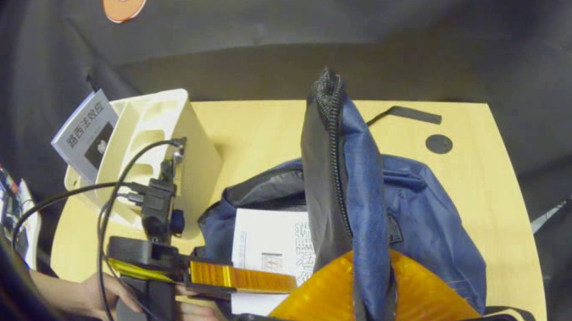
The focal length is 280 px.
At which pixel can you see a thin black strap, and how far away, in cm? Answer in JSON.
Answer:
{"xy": [406, 113], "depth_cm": 58.2}

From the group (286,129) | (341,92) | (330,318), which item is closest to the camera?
(330,318)

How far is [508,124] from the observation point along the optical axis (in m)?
0.52

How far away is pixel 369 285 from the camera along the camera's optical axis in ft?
0.32

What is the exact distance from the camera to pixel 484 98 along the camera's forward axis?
1.684 ft

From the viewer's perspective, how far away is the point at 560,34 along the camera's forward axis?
0.948ft

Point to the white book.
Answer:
(270, 244)

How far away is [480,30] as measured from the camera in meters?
0.38

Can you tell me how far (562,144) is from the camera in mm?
450

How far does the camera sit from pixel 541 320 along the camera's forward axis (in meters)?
0.21

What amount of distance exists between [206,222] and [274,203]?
0.13 m

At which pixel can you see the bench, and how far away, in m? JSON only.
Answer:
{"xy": [503, 231], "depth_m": 0.335}

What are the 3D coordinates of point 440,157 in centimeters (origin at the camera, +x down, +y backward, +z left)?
(-0.6, -47.7, -29.3)

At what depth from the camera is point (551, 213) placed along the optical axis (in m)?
0.58

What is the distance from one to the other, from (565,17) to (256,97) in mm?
779

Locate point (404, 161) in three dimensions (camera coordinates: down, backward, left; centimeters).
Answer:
(0.1, -43.7, -19.7)

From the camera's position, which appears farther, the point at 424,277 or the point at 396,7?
the point at 396,7

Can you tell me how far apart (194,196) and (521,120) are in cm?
75.0

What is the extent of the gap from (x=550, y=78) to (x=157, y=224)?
29.69 inches

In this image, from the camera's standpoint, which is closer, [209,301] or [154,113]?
[209,301]
